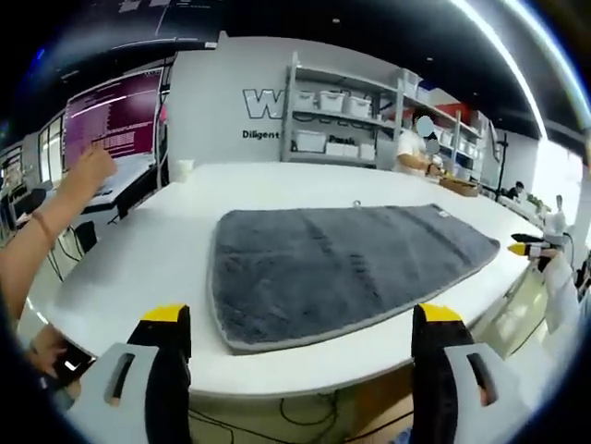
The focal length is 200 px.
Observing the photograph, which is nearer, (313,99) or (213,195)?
(213,195)

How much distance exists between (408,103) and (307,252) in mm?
3351

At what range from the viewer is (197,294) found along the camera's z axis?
0.687ft

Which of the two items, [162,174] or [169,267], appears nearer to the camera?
[169,267]

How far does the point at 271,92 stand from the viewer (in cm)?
235.1

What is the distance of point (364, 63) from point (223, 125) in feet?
8.278

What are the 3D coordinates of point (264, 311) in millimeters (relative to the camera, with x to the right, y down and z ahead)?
(-38, 97, 196)

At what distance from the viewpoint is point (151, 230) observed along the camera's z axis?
0.330 metres

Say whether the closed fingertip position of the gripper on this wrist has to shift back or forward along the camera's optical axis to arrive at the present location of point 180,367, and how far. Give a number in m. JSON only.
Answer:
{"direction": "back", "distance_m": 0.066}

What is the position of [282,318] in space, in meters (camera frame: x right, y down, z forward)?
(-0.019, 0.102, 0.190)

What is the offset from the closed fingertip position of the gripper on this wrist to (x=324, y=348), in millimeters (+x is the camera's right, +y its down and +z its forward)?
(27, 74, 39)

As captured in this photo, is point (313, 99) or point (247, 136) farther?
point (247, 136)

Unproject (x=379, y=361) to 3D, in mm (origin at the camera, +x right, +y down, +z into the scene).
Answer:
(79, 137, 146)

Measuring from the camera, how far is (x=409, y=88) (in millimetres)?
2103

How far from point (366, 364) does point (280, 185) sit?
0.620 metres

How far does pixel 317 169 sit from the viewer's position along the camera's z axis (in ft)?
3.489

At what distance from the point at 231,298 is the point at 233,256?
0.269 ft

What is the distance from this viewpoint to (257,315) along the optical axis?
0.618ft

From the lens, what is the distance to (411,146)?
4.694ft

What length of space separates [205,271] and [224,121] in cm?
274.6

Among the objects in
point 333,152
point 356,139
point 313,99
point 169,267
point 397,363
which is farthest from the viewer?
point 356,139

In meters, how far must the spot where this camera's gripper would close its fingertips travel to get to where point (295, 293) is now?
0.107

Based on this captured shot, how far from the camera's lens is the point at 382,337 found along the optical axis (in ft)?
0.567

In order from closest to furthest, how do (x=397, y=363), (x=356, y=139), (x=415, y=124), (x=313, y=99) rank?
(x=397, y=363)
(x=415, y=124)
(x=313, y=99)
(x=356, y=139)

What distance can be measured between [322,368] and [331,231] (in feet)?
0.864

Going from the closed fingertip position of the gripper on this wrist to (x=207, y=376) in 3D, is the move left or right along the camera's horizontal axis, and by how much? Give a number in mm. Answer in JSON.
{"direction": "left", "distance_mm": 79}

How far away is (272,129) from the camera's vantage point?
2.597 metres
